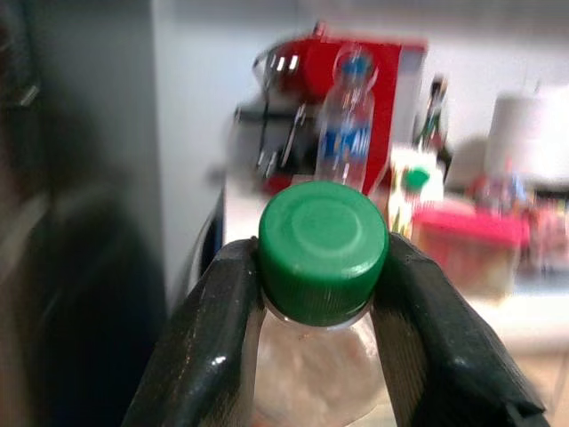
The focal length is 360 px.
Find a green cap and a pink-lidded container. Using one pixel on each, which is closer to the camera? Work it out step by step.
Green cap: pixel (323, 233), depth ≈ 7.9 cm
Pink-lidded container: pixel (475, 246), depth ≈ 31.5 cm
Comparison: 7.9 < 31.5
Closer: green cap
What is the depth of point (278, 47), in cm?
65.3
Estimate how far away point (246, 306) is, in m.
0.069
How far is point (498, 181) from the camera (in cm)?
42.7
